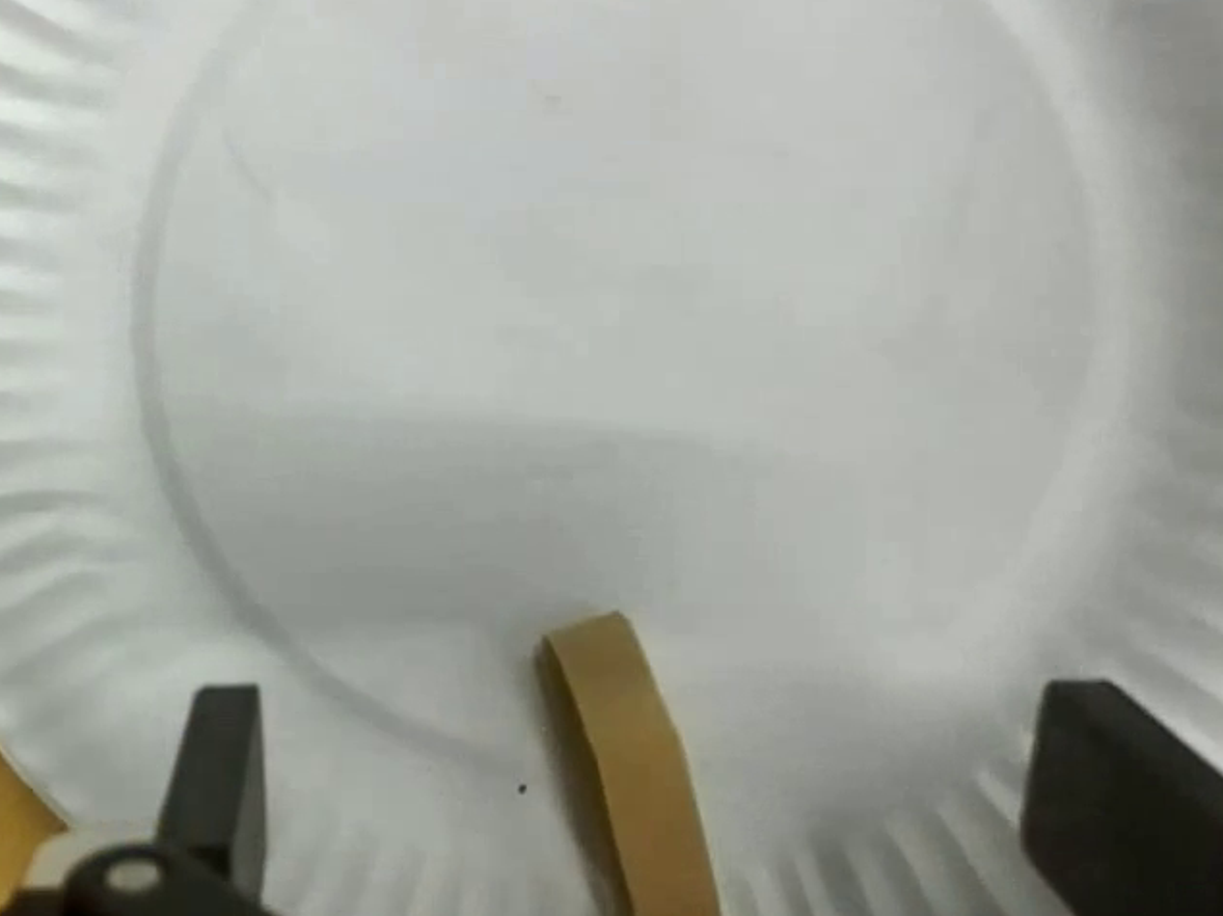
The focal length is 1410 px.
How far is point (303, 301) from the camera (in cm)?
20.9
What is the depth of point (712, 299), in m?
0.200
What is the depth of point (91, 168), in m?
0.206
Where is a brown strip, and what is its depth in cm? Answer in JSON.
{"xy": [639, 781], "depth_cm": 21.5}
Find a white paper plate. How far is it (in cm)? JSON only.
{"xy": [616, 242], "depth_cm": 19.9}
